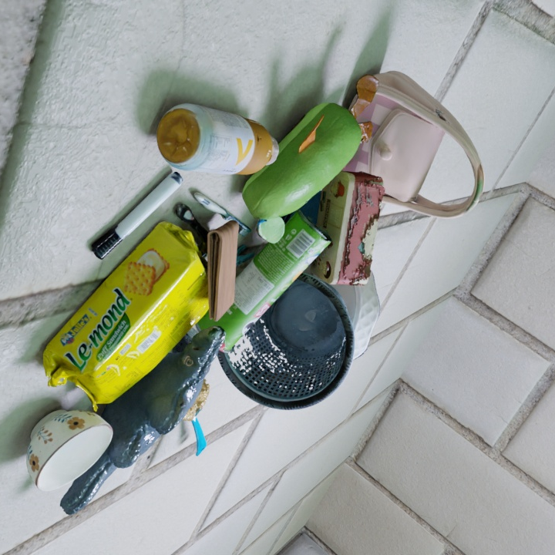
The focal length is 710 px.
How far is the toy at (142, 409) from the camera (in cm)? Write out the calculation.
Edges: (222, 330), (65, 512)
Actual size ≈ 33.1 cm
Size in pixels = sqrt((222 - 65)^2 + (512 - 330)^2) = 240 px
Depth = focal length * actual size / size in pixels = 710 * 33.1 / 240 = 97.9 cm
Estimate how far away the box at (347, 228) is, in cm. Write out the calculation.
Edges: (356, 172), (336, 285)
Actual size ≈ 17.3 cm
Size in pixels = sqrt((356 - 336)^2 + (285 - 172)^2) = 115 px
Depth = focal length * actual size / size in pixels = 710 * 17.3 / 115 = 106.8 cm
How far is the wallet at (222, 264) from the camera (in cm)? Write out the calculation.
Edges: (223, 224), (219, 319)
Actual size ≈ 12.2 cm
Size in pixels = sqrt((223 - 219)^2 + (319 - 224)^2) = 95 px
Depth = focal length * actual size / size in pixels = 710 * 12.2 / 95 = 91.2 cm
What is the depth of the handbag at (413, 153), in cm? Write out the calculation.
Edges: (410, 77), (410, 210)
Actual size ≈ 20.1 cm
Size in pixels = 210 - 77 = 133 px
Depth = focal length * actual size / size in pixels = 710 * 20.1 / 133 = 107.3 cm
